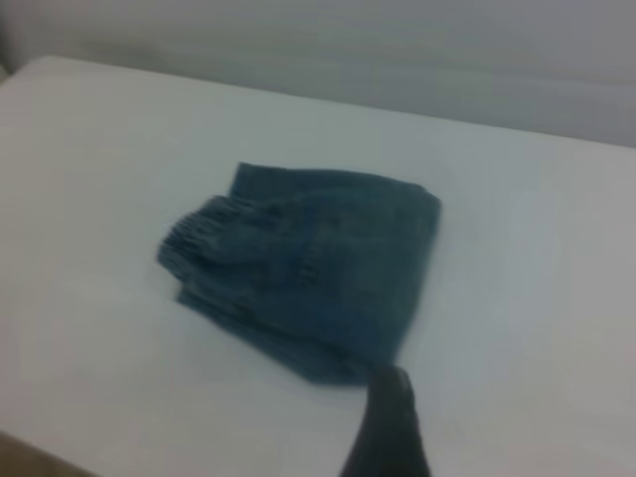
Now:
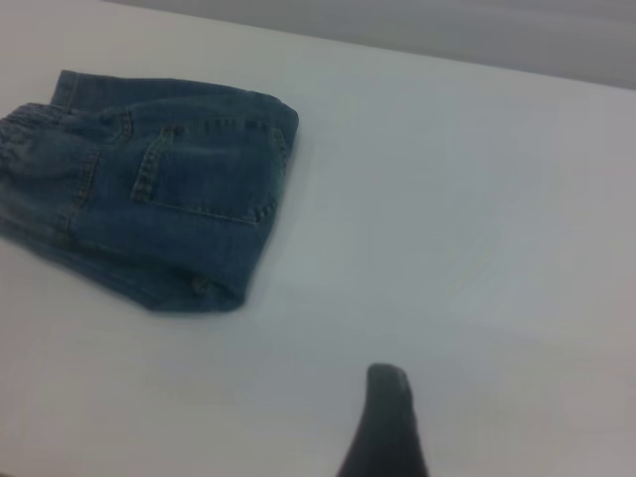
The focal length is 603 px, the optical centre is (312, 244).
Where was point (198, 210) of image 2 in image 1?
[351, 295]
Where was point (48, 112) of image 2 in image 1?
[231, 205]
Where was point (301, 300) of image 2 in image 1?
[441, 382]
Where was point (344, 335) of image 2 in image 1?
[481, 420]
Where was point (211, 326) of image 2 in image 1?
[361, 400]
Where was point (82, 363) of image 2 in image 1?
[256, 424]
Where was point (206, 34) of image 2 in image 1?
[357, 121]
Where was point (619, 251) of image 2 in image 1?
out of view
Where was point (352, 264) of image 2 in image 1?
[489, 351]
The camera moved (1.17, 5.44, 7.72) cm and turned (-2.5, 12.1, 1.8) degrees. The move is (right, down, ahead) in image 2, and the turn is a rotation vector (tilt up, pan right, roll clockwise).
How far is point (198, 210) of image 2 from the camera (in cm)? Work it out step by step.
Match in image 1: (351, 295)
Lens distortion: small
Without the rotation = (351, 295) rotated by (2.5, -12.1, -1.8) degrees = (224, 270)
Disparity in y = 270 - 210 = 60 px
Pixels from centre = 270 - 244 = 26 px
Depth = (focal length * move down - pixels from centre * move ahead) / disparity = (603 * 5.44 - 26 * 7.72) / 60 = (3280.32 - 200.72) / 60 = 3079.6 / 60 = 51.3 cm
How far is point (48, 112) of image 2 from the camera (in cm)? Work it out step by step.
Match in image 1: (231, 205)
Lens distortion: small
Without the rotation = (231, 205) rotated by (2.5, -12.1, -1.8) degrees = (93, 180)
Disparity in y = 180 - 112 = 68 px
Pixels from centre = 180 - 244 = -64 px
Depth = (focal length * move down - pixels from centre * move ahead) / disparity = (603 * 5.44 - (-64) * 7.72) / 68 = (3280.32 - (-494.08)) / 68 = 3774.4 / 68 = 55.5 cm
